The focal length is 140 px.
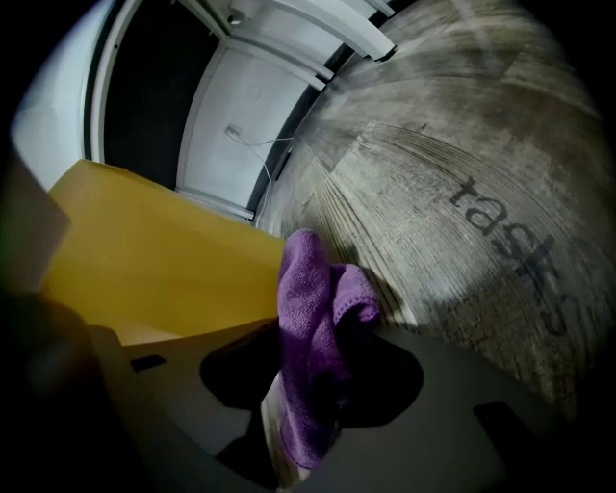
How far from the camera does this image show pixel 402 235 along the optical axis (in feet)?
0.31

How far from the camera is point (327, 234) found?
0.590 feet

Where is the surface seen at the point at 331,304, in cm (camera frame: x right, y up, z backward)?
(1.3, -3.7, -9.2)

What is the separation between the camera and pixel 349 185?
16.7 cm

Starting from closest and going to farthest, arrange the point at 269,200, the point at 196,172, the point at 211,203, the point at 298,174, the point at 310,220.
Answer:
the point at 310,220
the point at 298,174
the point at 269,200
the point at 196,172
the point at 211,203

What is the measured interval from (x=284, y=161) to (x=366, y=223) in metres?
0.72

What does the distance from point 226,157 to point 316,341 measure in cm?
122.5

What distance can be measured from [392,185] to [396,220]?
0.04 metres

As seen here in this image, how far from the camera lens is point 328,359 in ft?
0.24

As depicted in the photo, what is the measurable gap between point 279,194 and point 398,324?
0.56m

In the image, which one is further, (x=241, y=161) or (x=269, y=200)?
(x=241, y=161)

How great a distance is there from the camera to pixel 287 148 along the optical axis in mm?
826

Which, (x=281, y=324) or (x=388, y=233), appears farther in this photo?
(x=388, y=233)

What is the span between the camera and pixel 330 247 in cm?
16.7

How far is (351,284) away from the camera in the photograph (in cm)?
9.4

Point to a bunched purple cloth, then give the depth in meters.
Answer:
(307, 289), 0.091 meters

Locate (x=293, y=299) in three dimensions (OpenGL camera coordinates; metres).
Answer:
(-0.012, -0.032, -0.088)

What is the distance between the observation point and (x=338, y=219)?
169mm
